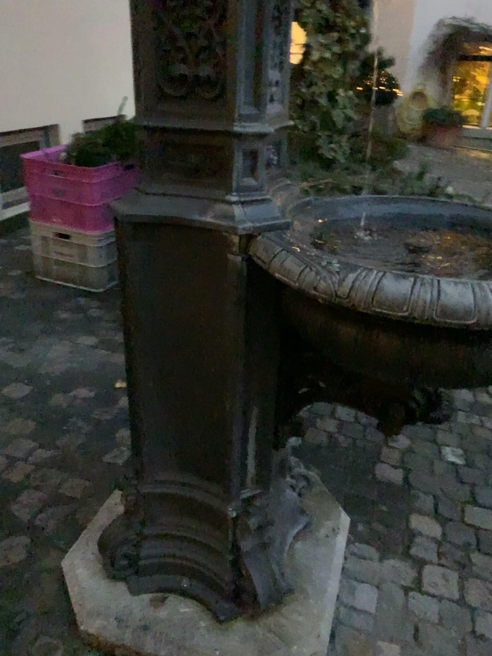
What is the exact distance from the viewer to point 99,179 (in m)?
2.97

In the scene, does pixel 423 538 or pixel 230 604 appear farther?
pixel 423 538

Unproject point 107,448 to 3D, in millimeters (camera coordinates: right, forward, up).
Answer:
(-499, 1963, -463)

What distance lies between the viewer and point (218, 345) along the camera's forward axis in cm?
109

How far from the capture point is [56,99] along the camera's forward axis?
4250mm

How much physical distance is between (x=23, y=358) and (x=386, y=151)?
202 cm

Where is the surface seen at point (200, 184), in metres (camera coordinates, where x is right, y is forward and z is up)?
(-0.08, 1.01, 0.25)

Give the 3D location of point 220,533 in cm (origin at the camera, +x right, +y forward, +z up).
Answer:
(-6, 130, -51)

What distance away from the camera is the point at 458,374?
34.6 inches

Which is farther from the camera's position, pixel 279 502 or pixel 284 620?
pixel 279 502

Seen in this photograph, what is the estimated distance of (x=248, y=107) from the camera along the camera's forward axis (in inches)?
37.1

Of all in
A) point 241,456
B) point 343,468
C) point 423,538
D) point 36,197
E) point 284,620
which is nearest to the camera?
point 241,456

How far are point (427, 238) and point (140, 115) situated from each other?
2.04 feet

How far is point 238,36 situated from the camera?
2.92 feet

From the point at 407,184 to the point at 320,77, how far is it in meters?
0.67

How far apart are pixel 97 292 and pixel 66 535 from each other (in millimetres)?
1736

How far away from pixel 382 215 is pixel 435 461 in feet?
3.93

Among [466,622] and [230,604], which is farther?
[466,622]

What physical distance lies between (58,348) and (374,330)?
200 centimetres

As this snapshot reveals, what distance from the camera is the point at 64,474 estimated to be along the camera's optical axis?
5.93ft

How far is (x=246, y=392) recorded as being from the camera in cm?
112

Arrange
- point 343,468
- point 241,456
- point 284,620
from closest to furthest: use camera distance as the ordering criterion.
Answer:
1. point 241,456
2. point 284,620
3. point 343,468

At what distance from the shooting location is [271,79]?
99cm
